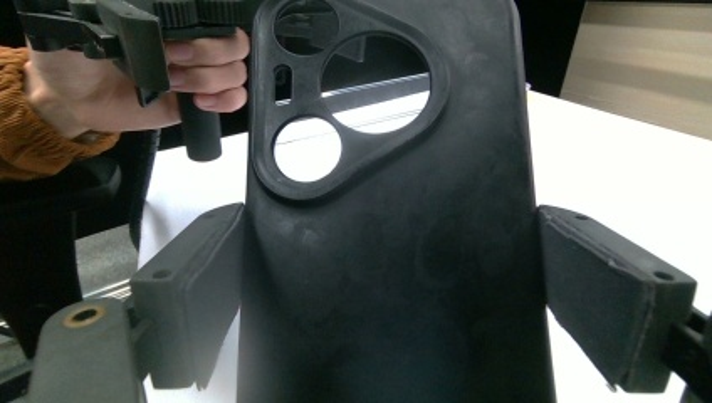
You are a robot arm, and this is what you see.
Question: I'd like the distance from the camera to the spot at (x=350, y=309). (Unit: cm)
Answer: Its depth is about 7.8 cm.

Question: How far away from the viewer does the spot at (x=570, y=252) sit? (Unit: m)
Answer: The camera is 0.075 m from the spot at (x=570, y=252).

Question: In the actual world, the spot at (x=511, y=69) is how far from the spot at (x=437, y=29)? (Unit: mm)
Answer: My estimate is 20 mm.

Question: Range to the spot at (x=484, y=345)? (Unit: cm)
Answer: I'd estimate 7.8 cm.

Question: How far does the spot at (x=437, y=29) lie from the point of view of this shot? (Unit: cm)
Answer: Roughly 8.7 cm.

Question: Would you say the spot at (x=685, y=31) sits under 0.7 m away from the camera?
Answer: No

